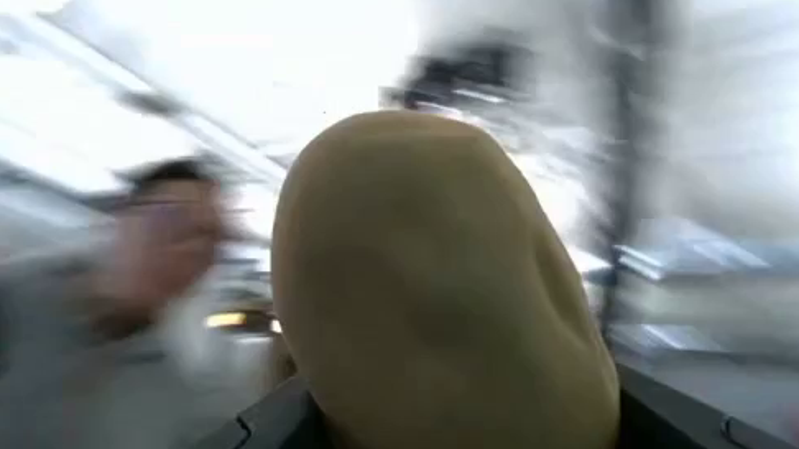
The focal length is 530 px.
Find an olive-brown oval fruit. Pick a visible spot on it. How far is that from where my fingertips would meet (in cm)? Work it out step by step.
Where the fingertips would meet: pixel (458, 371), depth ≈ 10.9 cm
Olive-brown oval fruit: pixel (446, 346), depth ≈ 7.6 cm
Forward = object depth − fingertip depth = 7.6 − 10.9 = -3.3 cm
Right of the fingertips ≈ -0.5 cm
Down from the fingertips ≈ -0.9 cm
Straight-line distance = √(forward² + right² + down²) = √((-3.3)² + (-0.5)² + (-0.9)²) = 3.5 cm
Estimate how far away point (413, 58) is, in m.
2.063
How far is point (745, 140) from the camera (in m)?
2.205
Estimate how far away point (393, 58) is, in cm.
207.4
